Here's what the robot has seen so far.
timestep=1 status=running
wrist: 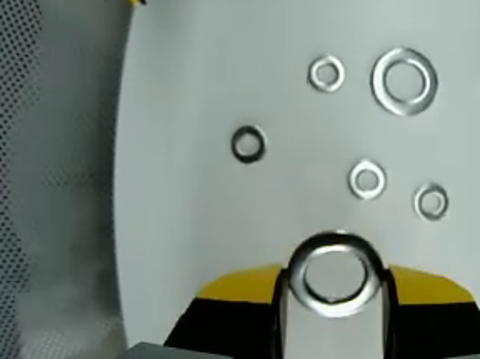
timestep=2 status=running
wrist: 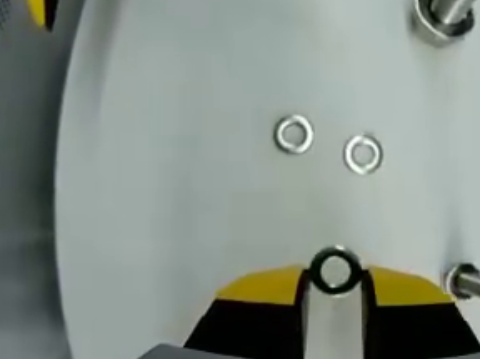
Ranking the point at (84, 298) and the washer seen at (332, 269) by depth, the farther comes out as the point at (84, 298).
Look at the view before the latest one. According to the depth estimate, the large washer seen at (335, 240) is 12.8 cm from the camera.
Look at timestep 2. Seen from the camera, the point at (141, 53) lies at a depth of 19.5 cm.
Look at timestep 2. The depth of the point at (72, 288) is 18.7 cm.
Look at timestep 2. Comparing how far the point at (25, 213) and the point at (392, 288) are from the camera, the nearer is the point at (392, 288).
